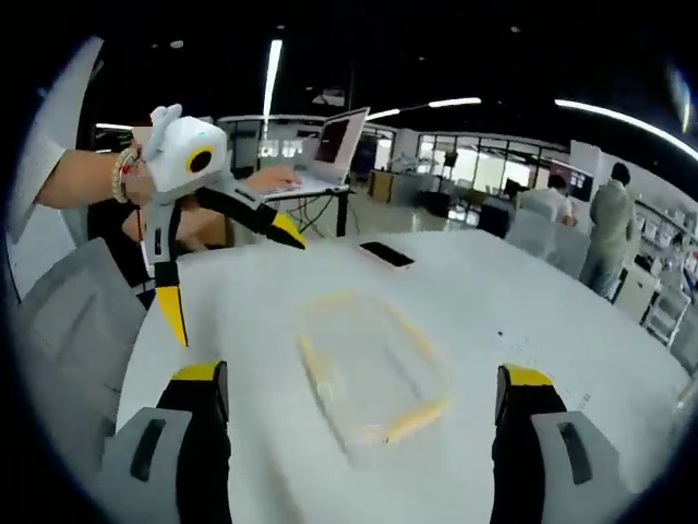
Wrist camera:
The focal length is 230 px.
Q: Estimate how far from the lens the black phone at (387, 252) is.
A: 60.5 centimetres.
Q: what depth is the laptop at (333, 147) at
A: 73.0 centimetres.
Q: Point (274, 127) or the container at (371, 366), which one's closer?
A: The container at (371, 366).
Q: Distance from the laptop at (333, 147) to point (225, 166)?
A: 61.5 centimetres.
